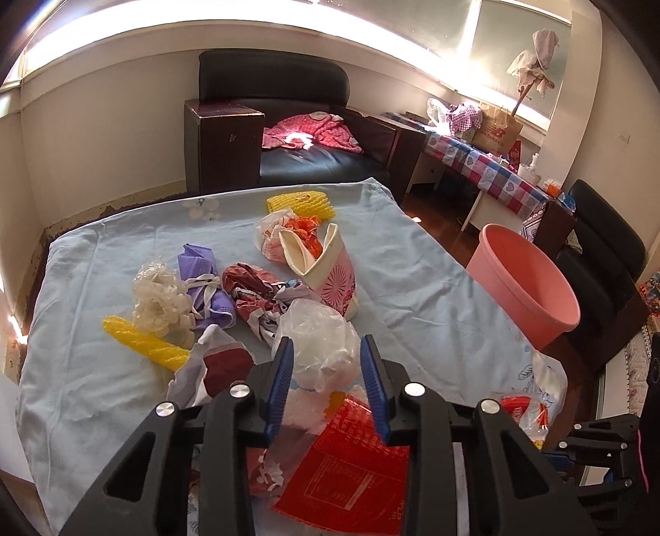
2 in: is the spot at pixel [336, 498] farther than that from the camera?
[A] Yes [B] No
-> A
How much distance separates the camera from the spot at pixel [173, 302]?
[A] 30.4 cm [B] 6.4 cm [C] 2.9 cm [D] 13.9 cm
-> D
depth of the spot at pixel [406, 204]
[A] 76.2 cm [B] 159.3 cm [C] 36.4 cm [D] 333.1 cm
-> B
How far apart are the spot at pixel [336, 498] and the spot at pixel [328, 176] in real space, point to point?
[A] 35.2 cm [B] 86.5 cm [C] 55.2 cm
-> B
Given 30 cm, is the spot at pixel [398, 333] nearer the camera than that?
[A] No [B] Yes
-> B
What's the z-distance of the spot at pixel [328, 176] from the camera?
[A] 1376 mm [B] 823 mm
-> B
